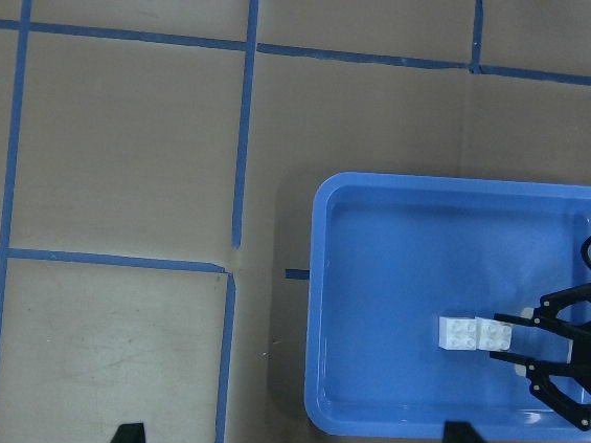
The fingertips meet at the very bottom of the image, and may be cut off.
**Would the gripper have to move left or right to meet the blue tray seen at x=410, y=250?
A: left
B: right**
B: right

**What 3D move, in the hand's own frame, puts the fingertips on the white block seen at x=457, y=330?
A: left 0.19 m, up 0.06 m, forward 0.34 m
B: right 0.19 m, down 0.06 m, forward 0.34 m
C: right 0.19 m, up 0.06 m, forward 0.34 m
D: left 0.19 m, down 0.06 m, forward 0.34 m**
B: right 0.19 m, down 0.06 m, forward 0.34 m

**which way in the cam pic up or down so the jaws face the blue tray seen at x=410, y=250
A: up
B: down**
A: up

